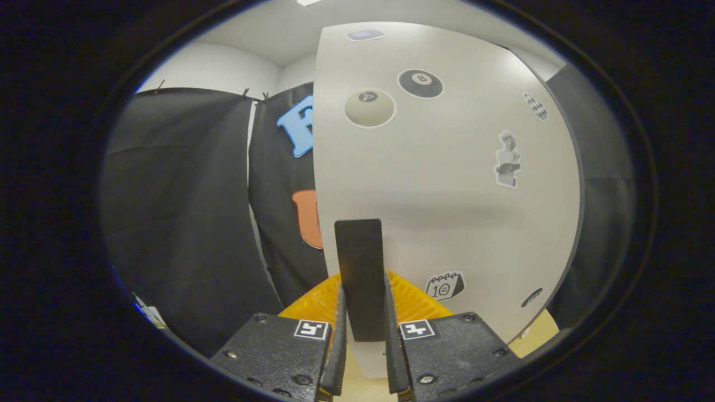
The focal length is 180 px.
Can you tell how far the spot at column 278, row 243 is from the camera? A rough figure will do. 97 cm
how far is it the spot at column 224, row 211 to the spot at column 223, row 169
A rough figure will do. 28 cm
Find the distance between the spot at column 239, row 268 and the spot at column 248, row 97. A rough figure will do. 130 cm
